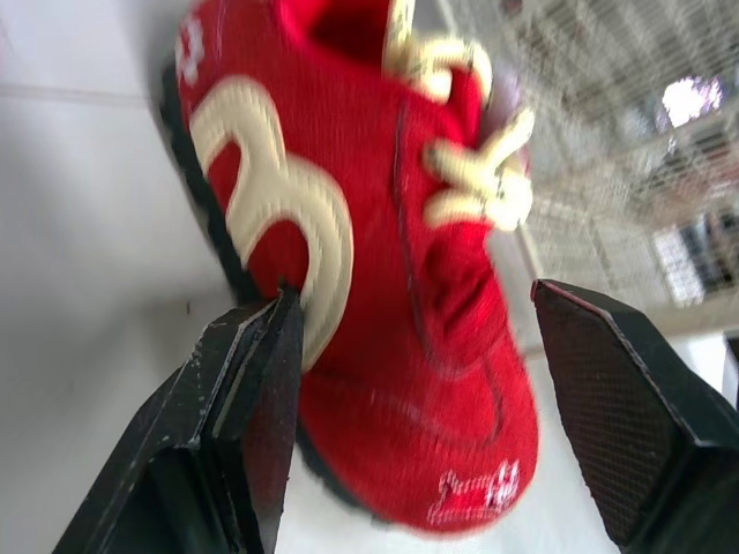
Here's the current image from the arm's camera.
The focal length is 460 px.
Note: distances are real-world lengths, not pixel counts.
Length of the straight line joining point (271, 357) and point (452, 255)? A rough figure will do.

5 centimeters

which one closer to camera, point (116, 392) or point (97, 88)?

point (116, 392)

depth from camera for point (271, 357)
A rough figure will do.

7 centimeters

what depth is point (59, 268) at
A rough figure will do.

9 centimeters

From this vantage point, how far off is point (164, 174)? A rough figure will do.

12 centimeters

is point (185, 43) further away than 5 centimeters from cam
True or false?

true

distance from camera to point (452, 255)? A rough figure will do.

11 centimeters

